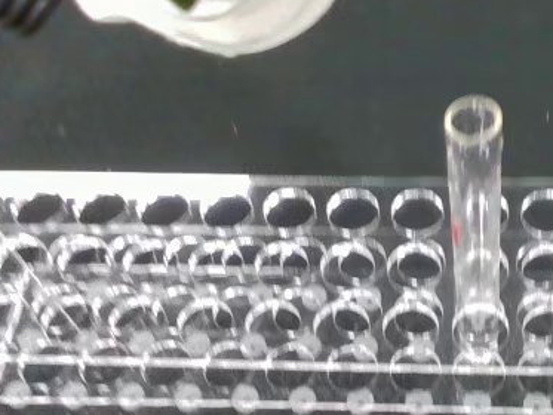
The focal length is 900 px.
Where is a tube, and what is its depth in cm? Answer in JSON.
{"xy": [473, 117], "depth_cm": 25.7}
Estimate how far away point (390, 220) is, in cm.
38.6
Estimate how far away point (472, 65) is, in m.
0.461
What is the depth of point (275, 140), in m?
0.444
